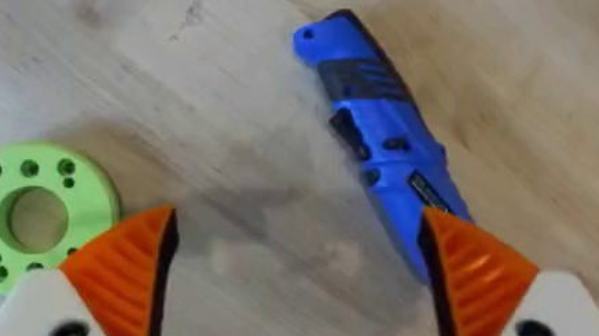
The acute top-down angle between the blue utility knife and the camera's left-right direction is 61 degrees.
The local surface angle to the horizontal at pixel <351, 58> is 10 degrees.
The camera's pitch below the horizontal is 78 degrees.
